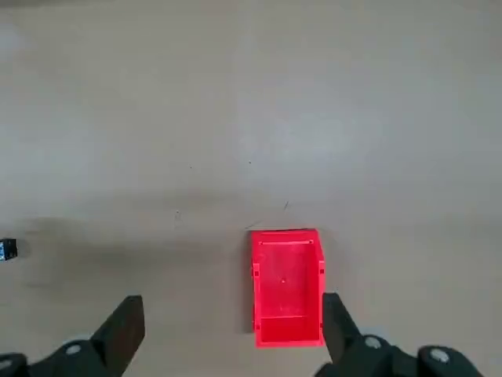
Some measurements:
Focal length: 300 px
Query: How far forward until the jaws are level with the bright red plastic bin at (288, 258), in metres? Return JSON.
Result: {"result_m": 0.371}
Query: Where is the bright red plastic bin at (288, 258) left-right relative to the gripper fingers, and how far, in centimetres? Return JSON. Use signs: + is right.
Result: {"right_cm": 7.1}
